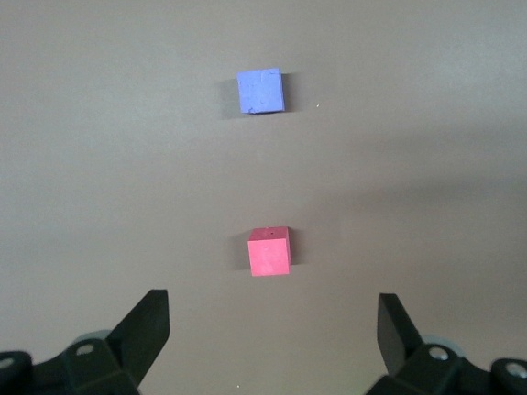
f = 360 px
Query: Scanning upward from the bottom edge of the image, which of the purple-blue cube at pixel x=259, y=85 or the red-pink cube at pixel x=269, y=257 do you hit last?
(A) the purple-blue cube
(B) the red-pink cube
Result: A
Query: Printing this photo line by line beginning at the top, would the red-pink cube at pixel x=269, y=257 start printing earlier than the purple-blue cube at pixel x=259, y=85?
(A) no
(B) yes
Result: A
